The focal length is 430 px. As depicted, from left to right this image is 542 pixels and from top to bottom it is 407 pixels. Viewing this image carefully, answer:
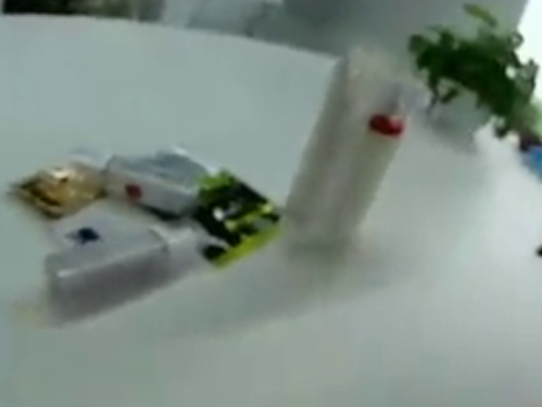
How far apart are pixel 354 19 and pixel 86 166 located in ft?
10.303

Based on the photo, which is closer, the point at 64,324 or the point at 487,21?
the point at 64,324

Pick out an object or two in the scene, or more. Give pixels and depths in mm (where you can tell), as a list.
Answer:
- black-and-green packet [236, 215]: 399 mm
- small white jar [154, 181]: 360 mm
- clear bottle [109, 264]
- potted plant [477, 72]: 934 mm
- tube [328, 162]: 348 mm
- gold packet [56, 189]: 348 mm

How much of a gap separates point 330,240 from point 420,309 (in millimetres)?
108

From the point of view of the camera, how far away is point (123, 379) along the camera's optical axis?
22.6cm

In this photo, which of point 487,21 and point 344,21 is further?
point 344,21

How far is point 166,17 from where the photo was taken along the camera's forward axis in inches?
108.81

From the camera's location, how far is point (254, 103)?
71.8cm

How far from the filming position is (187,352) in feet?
0.848

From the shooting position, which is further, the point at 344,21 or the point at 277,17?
the point at 277,17

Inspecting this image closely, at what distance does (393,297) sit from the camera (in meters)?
0.376

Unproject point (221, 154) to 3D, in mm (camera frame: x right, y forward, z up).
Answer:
(-58, 514, 59)

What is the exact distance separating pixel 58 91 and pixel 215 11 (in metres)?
0.847

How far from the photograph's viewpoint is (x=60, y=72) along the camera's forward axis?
0.596m

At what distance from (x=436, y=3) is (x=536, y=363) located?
2.806m

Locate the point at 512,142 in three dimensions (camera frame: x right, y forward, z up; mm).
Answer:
(861, 1380, 230)

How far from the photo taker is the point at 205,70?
80.5 cm

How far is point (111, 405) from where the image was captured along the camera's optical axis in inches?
8.19
